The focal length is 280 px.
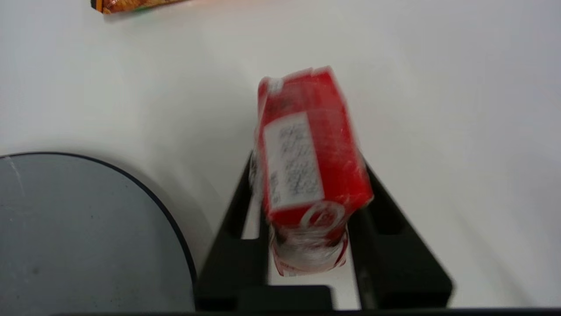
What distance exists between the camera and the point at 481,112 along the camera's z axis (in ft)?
0.735

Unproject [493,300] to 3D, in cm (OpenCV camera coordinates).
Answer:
(12.1, 8.0, 16.2)

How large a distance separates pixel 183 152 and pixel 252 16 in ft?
0.521

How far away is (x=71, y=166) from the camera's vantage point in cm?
19.0

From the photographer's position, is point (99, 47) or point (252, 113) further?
point (99, 47)

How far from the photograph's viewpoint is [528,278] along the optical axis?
0.550ft

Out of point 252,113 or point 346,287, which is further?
point 252,113

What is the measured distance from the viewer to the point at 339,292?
0.535ft

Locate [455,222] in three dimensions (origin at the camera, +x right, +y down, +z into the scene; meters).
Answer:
(0.111, 0.040, 0.183)

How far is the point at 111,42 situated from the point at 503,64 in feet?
1.173

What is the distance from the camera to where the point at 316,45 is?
258 millimetres

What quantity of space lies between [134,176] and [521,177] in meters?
0.273

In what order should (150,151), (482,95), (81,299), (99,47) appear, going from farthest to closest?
(99,47), (482,95), (150,151), (81,299)

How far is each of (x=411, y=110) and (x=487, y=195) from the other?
81 mm

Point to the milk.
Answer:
(307, 154)

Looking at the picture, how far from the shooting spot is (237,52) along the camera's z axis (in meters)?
0.254

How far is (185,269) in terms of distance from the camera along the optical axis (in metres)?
0.165

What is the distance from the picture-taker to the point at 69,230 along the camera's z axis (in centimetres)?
17.6
